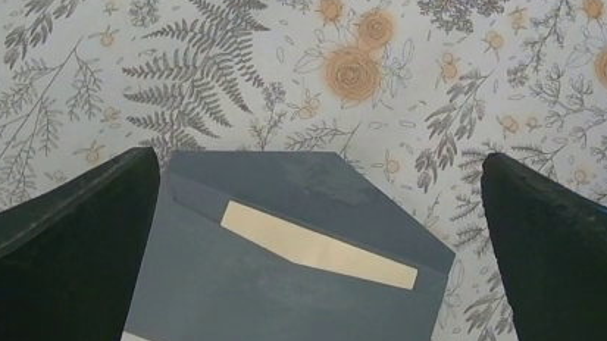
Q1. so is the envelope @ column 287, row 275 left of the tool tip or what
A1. yep

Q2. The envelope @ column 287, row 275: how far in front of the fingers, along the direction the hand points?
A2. 80 mm

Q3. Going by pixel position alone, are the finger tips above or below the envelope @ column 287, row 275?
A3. above

